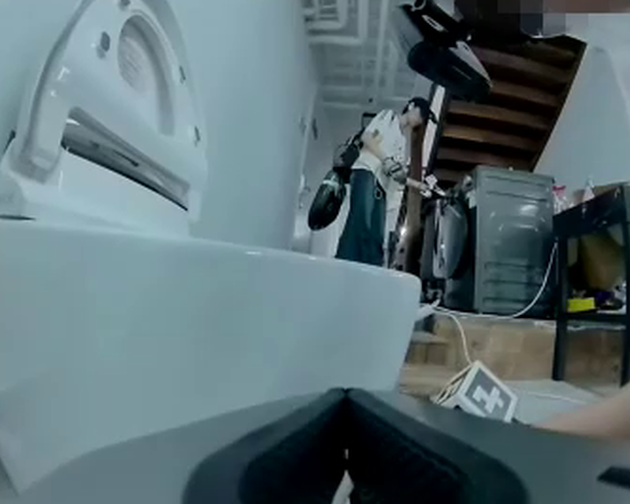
the spot at (534,359) depth (from camera)	1.136 metres
sensor-to-spot at (593,129) distance	1.814 metres
sensor-to-spot at (239,90) distance	1.214 metres
line length the spot at (239,90) to the spot at (564,357)	2.036 metres
3D dist the spot at (150,63) to the spot at (593,129)	3.272 metres
farther from lens, the spot at (337,332) or the spot at (564,357)	the spot at (564,357)
sensor-to-spot at (150,63) distance	0.548 metres
